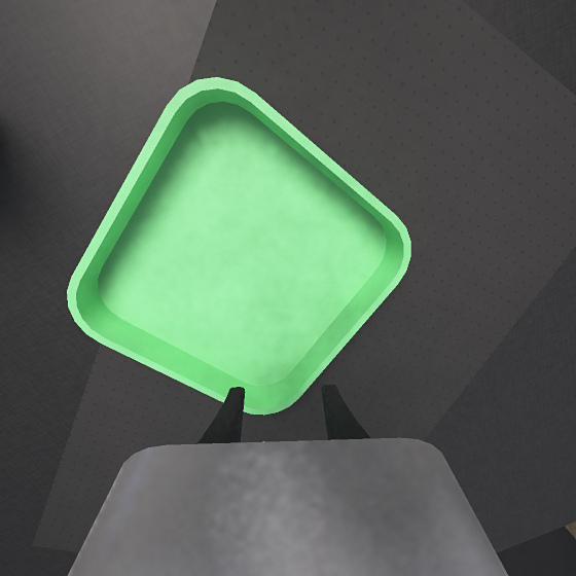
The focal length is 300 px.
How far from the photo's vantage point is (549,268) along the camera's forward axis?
0.29 m

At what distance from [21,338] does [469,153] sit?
41.8cm

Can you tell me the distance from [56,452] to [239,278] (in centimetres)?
27.0

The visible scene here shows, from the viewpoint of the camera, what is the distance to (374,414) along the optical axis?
0.34 meters

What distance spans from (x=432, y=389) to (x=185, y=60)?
380 millimetres

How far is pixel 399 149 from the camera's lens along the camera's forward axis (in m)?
0.24

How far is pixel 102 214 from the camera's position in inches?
9.21

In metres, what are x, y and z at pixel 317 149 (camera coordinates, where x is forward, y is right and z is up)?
(0.200, 0.020, 0.093)

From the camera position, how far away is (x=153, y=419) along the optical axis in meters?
0.30

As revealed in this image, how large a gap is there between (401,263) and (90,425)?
1.100 ft

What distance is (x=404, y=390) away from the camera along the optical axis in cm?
32.9

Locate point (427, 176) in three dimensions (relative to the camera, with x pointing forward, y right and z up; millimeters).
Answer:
(250, 118, 94)

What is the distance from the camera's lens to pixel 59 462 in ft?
1.02

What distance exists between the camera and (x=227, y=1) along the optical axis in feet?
0.64

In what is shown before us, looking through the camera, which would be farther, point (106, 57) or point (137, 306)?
point (137, 306)

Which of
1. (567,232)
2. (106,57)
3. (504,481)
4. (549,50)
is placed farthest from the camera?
(504,481)
